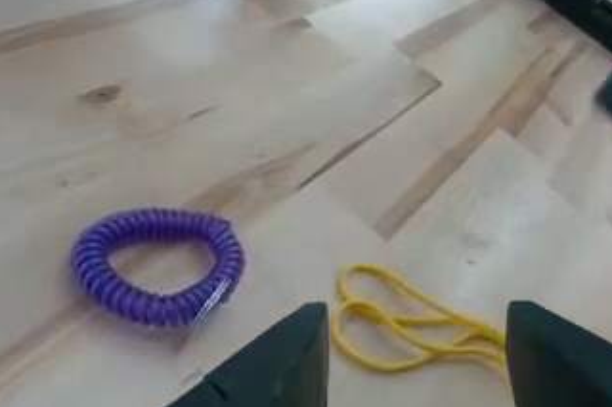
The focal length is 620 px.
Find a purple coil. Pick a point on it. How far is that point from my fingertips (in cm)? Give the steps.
Where the fingertips would meet: pixel (424, 325), depth ≈ 11.0 cm
Purple coil: pixel (125, 228), depth ≈ 20.8 cm
Ahead = object depth − fingertip depth = 20.8 − 11.0 = 9.8 cm
Right of the fingertips ≈ -9.1 cm
Down from the fingertips ≈ -1.5 cm
Total distance = √(ahead² + right² + down²) = √(9.8² + (-9.1)² + (-1.5)²) = 13.5 cm
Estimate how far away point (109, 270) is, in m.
0.193
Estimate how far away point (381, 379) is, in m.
0.222
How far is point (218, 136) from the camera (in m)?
0.270
